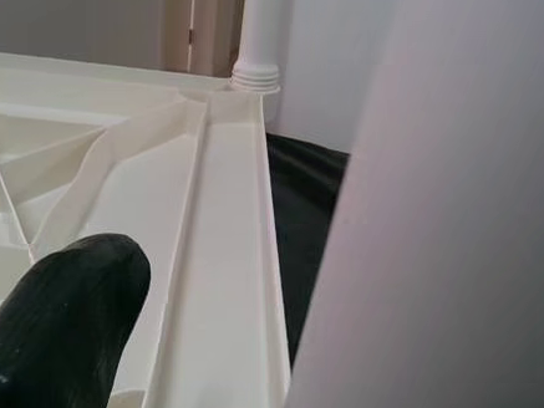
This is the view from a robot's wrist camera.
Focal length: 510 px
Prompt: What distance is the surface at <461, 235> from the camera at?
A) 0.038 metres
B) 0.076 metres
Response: B

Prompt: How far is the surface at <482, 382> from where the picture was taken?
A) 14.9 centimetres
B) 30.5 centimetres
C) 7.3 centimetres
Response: C

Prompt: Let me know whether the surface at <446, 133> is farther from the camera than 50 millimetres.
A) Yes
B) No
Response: A

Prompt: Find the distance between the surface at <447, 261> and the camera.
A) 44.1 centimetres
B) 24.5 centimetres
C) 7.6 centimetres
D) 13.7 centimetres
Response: C

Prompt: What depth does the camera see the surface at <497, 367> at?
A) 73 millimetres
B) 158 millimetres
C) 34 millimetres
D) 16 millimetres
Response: A

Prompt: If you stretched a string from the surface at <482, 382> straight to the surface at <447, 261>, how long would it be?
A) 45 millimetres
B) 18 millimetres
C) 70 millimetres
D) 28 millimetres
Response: B

